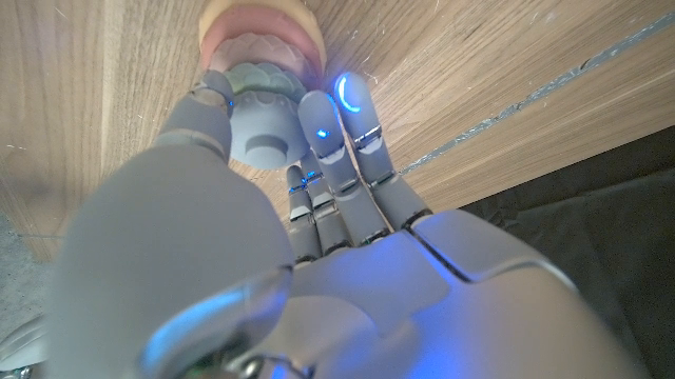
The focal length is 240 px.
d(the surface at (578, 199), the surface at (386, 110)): 39.9 cm
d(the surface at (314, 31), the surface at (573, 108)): 33.4 cm
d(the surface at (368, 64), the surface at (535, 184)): 43.8 cm
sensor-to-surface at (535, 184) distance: 44.9 cm
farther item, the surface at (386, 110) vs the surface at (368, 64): the surface at (386, 110)
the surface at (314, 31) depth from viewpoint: 15.0 cm
